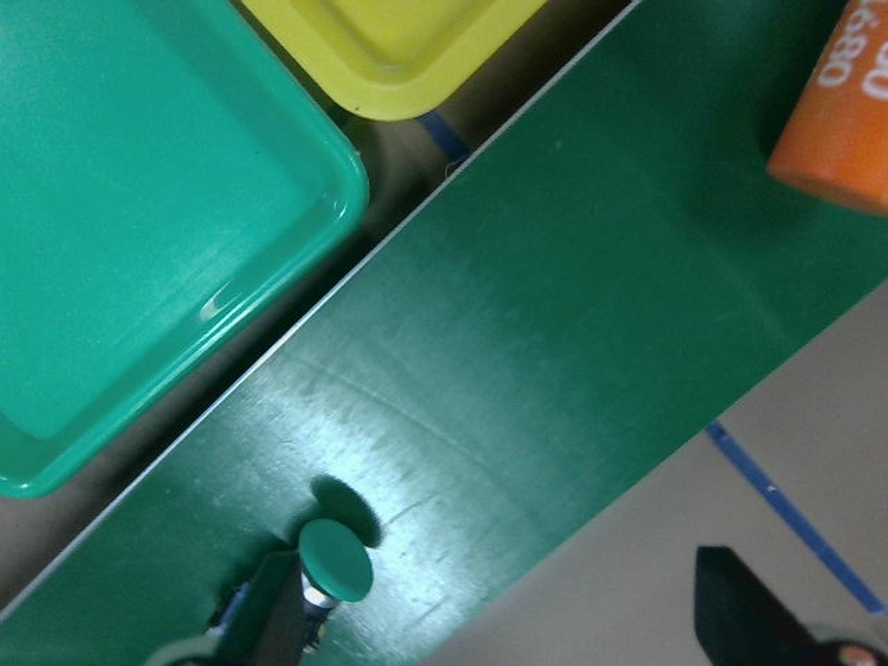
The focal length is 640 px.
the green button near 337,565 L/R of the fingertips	left
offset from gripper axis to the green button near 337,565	left 0.059 m, down 0.051 m
